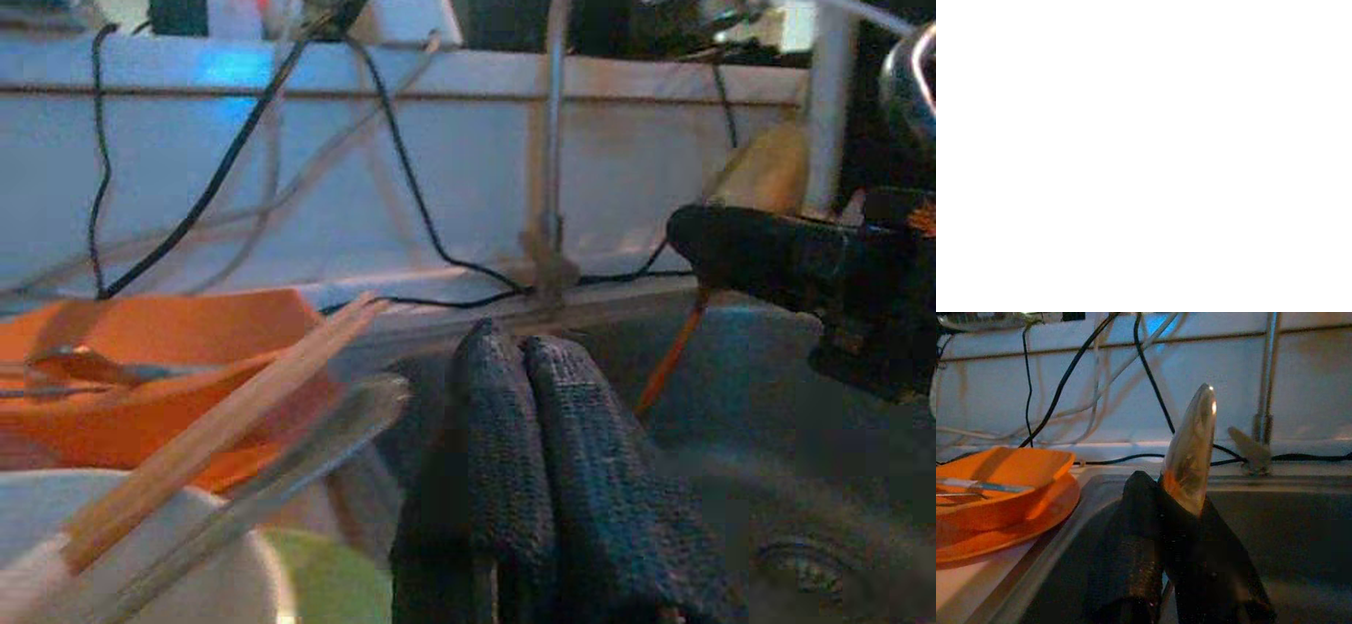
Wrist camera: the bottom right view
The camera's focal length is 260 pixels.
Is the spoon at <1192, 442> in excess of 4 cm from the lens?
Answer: yes
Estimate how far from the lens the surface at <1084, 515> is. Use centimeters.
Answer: 31.8 cm
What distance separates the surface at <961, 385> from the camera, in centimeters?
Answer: 43.9 cm
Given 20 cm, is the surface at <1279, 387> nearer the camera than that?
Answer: no
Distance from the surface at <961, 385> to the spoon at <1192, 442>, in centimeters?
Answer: 50.3 cm
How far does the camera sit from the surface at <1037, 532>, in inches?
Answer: 10.6 in
